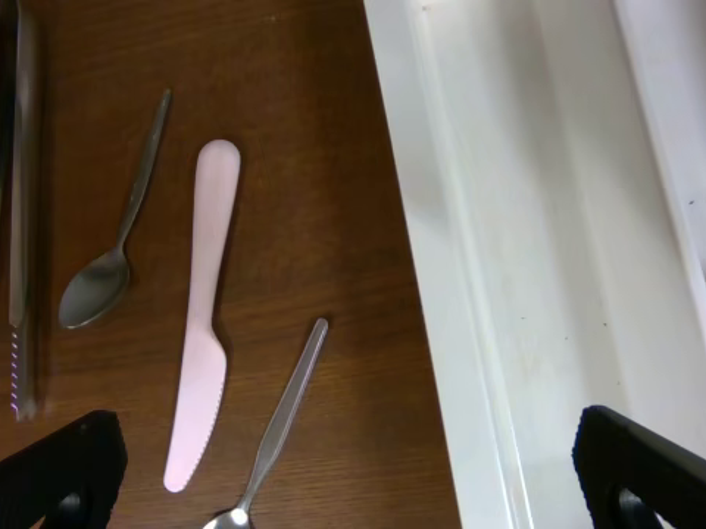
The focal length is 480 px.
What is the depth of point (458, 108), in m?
0.230
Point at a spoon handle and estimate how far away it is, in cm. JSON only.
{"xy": [147, 163], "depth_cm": 25.7}
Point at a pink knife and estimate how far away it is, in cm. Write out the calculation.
Location: (219, 159)
Edges: (189, 480), (224, 142)
Apparent size = sqrt((224 - 189)^2 + (480 - 142)^2) = 340 px
Real size: about 17.0 cm
Depth = focal length * real size / apparent size = 480 * 17.0 / 340 = 24.0 cm
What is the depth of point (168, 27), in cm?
26.4
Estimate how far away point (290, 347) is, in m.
0.233
